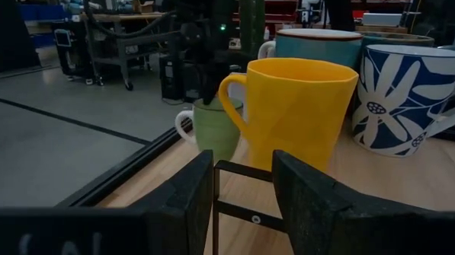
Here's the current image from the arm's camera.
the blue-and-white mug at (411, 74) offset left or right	15.6 centimeters to the right
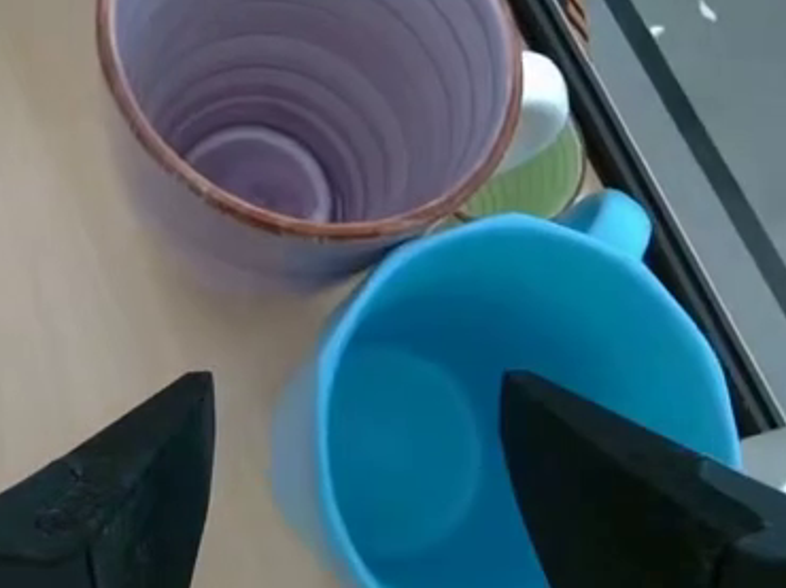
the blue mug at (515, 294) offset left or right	4.2 centimeters to the right
